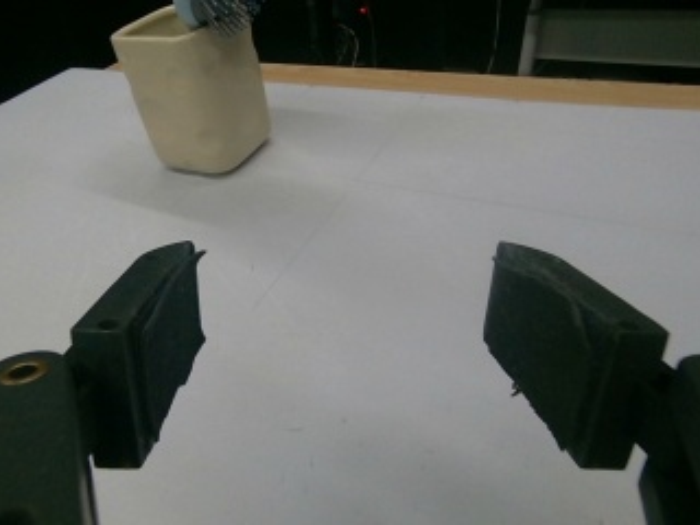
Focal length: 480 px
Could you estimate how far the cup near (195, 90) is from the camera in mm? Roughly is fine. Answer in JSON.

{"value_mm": 316}

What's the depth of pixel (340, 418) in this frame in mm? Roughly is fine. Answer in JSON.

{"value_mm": 206}

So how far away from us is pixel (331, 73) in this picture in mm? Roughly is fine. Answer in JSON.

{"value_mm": 560}

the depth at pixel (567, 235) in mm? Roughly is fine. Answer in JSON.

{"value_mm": 282}

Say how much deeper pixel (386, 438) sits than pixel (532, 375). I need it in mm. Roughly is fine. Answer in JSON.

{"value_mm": 110}

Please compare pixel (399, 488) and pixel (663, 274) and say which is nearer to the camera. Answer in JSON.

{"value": "pixel (399, 488)"}

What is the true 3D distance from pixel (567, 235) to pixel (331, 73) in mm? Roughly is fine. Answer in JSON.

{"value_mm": 377}

